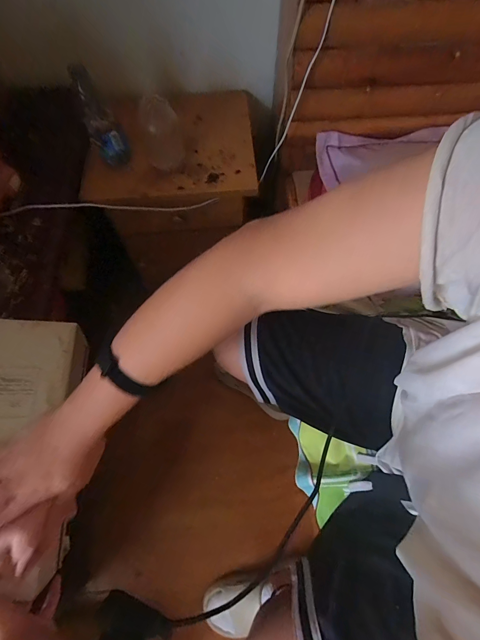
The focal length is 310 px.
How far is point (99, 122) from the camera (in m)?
0.629
